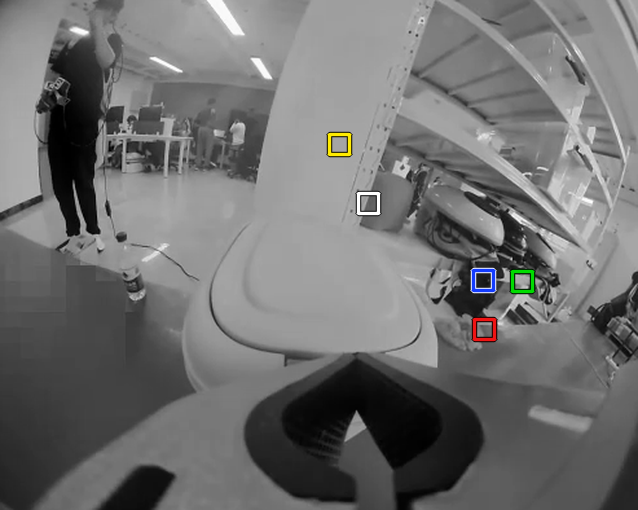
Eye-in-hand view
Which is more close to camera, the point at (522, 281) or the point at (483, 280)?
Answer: The point at (483, 280).
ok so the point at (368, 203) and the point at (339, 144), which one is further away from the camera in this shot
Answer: The point at (368, 203).
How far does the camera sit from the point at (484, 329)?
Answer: ~78.8 centimetres.
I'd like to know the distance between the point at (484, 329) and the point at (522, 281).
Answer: ~34.0 centimetres.
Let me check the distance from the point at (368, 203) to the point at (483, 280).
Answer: ~53.9 centimetres.
